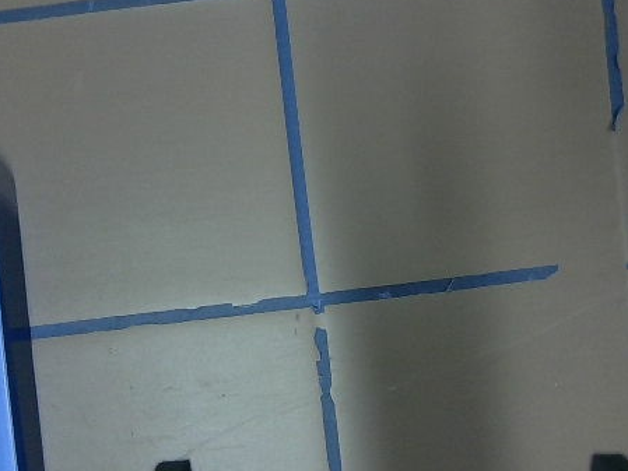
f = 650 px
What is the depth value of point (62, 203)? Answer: The camera is 49.8 centimeters from point (62, 203).
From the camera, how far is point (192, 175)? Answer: Close to 49.4 centimeters.
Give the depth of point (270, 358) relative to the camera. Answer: Somewhere near 49.6 centimeters.
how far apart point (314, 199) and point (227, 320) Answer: Around 11.4 centimeters, point to point.
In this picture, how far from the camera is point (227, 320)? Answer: About 49.6 centimeters.
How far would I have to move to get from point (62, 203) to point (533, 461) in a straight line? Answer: Approximately 41.0 centimeters.
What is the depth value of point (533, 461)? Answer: 49.2 centimeters or so.
